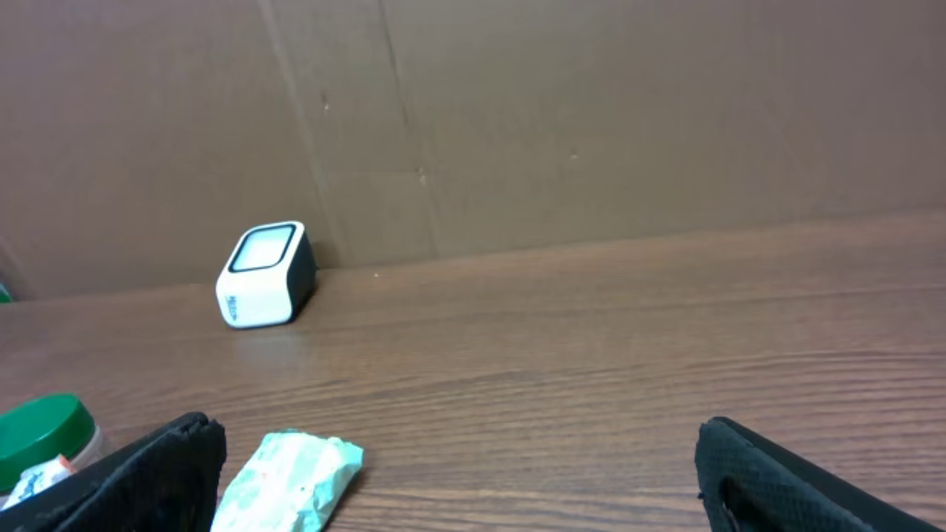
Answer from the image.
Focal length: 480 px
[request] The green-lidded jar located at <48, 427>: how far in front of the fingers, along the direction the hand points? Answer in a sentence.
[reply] Moving straight along its axis, the tool tip reaches the level of the green-lidded jar located at <48, 427> after 16 centimeters.
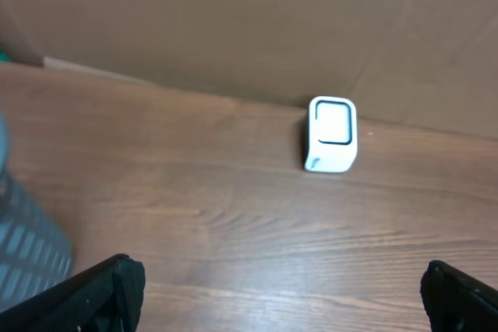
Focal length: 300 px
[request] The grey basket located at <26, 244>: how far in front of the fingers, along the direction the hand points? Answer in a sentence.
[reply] Moving straight along its axis, the tool tip reaches the level of the grey basket located at <26, 244> after 15 centimeters.
